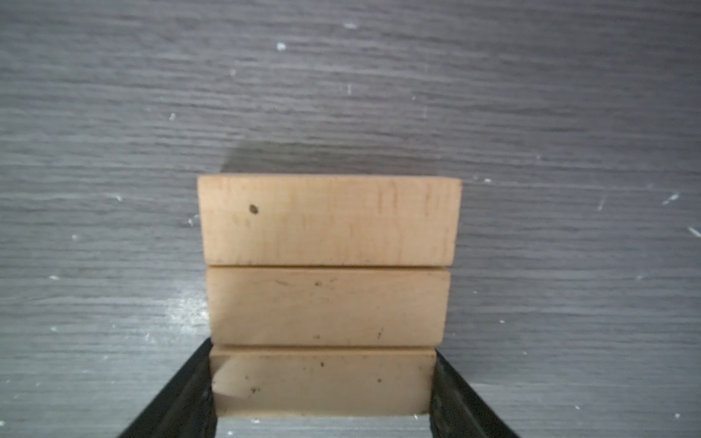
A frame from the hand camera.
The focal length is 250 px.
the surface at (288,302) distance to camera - 0.074 metres
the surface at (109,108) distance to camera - 0.076 metres
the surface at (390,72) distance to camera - 0.076 metres
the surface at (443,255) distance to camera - 0.073 metres
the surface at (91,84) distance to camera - 0.074 metres
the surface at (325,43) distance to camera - 0.074 metres
